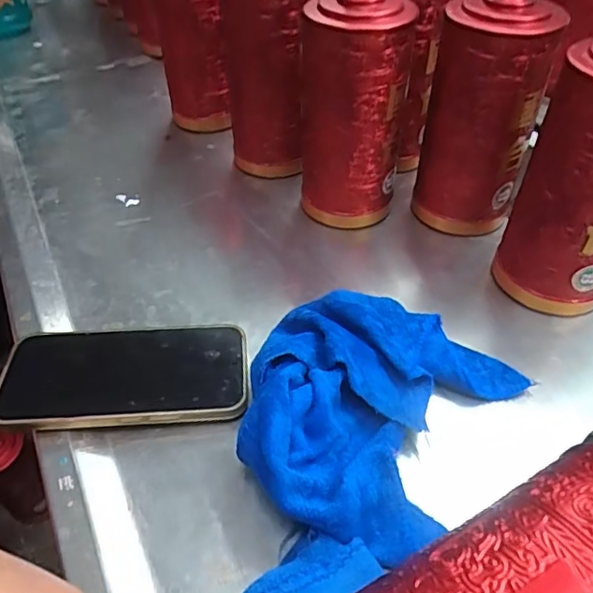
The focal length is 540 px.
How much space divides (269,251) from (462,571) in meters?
0.348

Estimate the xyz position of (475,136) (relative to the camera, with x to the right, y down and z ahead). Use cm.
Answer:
(14.2, -12.8, 43.3)

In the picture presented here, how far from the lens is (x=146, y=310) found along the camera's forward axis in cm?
42.0

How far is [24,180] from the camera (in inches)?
21.82

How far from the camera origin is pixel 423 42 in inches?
19.59

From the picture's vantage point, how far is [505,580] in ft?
0.501

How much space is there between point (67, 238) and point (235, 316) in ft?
0.628

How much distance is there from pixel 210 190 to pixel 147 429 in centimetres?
27.6

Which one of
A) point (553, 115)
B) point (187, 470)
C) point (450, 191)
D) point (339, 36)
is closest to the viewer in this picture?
point (187, 470)

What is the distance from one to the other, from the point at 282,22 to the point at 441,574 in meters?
0.459

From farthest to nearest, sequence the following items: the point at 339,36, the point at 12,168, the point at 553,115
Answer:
the point at 12,168, the point at 339,36, the point at 553,115

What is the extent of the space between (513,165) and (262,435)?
31.6cm

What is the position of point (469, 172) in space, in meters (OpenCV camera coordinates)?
(0.144, -0.104, 0.457)

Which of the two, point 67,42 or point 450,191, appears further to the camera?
point 67,42

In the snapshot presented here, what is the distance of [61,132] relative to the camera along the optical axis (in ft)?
2.124

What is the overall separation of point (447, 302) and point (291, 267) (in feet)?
0.434

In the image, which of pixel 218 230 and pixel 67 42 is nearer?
pixel 218 230

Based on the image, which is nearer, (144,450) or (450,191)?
(144,450)

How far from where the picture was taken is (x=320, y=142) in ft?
1.652

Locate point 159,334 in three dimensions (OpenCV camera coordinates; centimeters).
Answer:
(-9.9, 2.7, 38.7)

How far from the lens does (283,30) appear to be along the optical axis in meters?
0.475

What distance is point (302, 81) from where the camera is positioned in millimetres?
490

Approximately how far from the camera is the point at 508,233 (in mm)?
427
